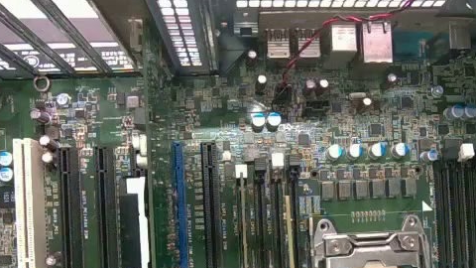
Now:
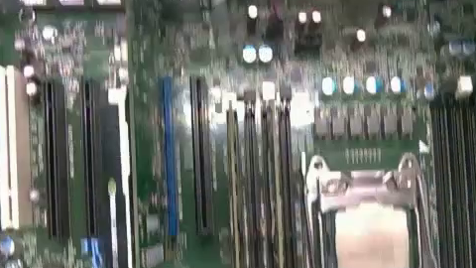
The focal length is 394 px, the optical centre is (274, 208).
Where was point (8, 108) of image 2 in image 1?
[25, 176]
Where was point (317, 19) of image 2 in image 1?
[325, 85]
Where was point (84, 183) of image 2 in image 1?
[99, 247]
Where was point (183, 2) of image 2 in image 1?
[194, 68]
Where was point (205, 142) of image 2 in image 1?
[216, 205]
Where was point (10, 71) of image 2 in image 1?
[26, 141]
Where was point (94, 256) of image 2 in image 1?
out of view
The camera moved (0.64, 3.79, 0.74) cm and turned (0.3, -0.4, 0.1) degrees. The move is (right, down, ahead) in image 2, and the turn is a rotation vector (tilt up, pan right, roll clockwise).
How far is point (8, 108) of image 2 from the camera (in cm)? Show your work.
Match in image 1: (25, 176)
Lens distortion: small
With the camera's turn undone = (25, 176) rotated by (-0.3, 0.4, -0.1) degrees = (29, 179)
Parallax in y = 179 - 108 = 71 px
Pixels from centre = 179 - 208 = -29 px
Depth = (focal length * move down - pixels from centre * move ahead) / parallax = (394 * 3.79 - (-29) * 0.74) / 71 = (1493.26 - (-21.46)) / 71 = 1514.72 / 71 = 21.3 cm
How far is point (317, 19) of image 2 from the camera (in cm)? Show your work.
Match in image 1: (325, 85)
Lens distortion: small
With the camera's turn undone = (325, 85) rotated by (-0.3, 0.4, -0.1) degrees = (328, 87)
Parallax in y = 87 - 19 = 68 px
Pixels from centre = 87 - 208 = -121 px
Depth = (focal length * move down - pixels from centre * move ahead) / parallax = (394 * 3.79 - (-121) * 0.74) / 68 = (1493.26 - (-89.54)) / 68 = 1582.8 / 68 = 23.3 cm
